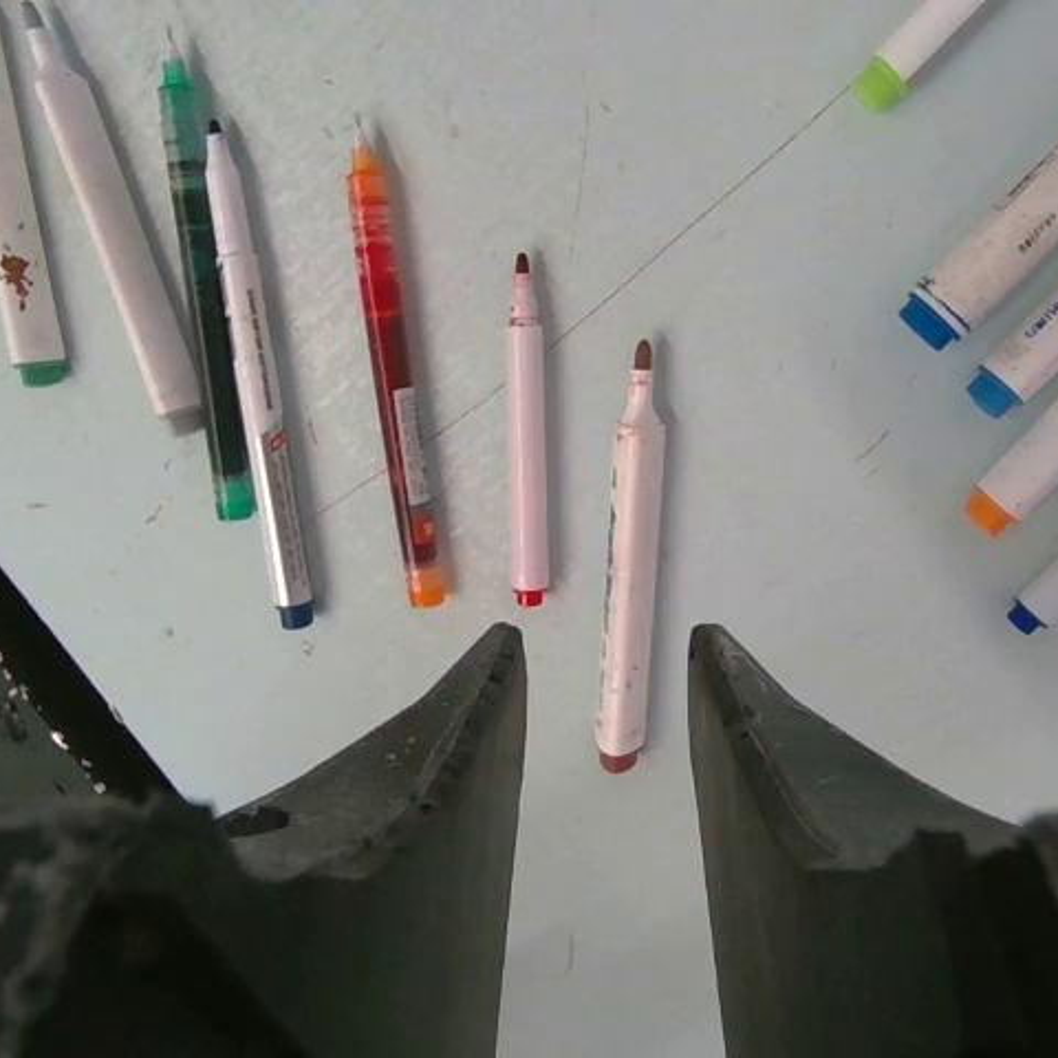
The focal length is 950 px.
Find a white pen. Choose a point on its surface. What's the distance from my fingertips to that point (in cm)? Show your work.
Where the fingertips would meet: pixel (602, 644), depth ≈ 14.9 cm
White pen: pixel (258, 395), depth ≈ 24.5 cm
Forward = object depth - fingertip depth = 24.5 - 14.9 = 9.6 cm
Right of the fingertips ≈ -8.9 cm
Down from the fingertips ≈ -5.3 cm
Distance = sqrt(forward^2 + right^2 + down^2) = sqrt(9.6^2 + (-8.9)^2 + (-5.3)^2) = 14.1 cm
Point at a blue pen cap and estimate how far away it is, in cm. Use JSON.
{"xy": [992, 395], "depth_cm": 20.9}
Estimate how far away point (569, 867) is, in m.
0.273
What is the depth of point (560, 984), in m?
0.284
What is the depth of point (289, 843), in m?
0.069
